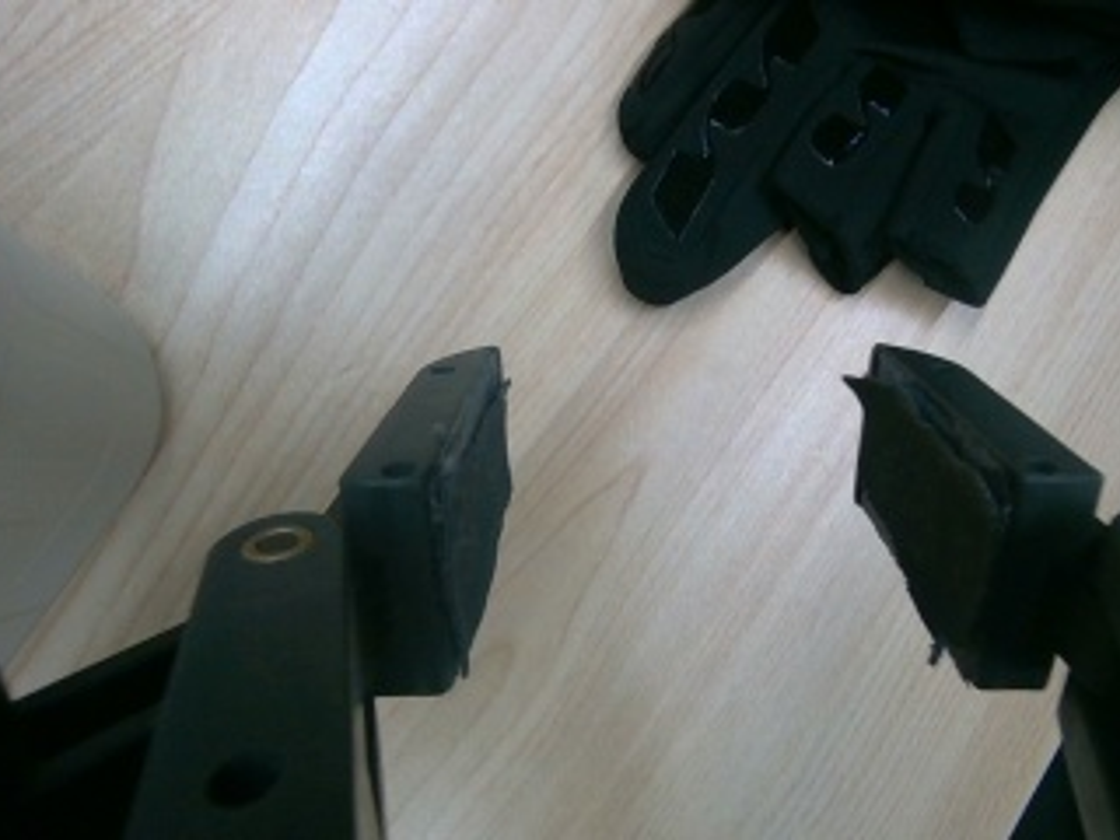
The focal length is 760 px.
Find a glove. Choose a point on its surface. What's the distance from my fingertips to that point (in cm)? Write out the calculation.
Where the fingertips would meet: at (670, 387), depth: about 10.8 cm
Glove: at (869, 124), depth: about 17.4 cm
Ahead = object depth - fingertip depth = 17.4 - 10.8 = 6.6 cm
Right of the fingertips: about 4.9 cm
Down from the fingertips: about -6.4 cm
Straight-line distance = sqrt(ahead^2 + right^2 + down^2) = sqrt(6.6^2 + 4.9^2 + (-6.4)^2) = 10.4 cm
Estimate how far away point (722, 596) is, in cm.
17.5
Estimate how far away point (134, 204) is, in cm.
16.1
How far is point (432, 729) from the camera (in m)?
0.162
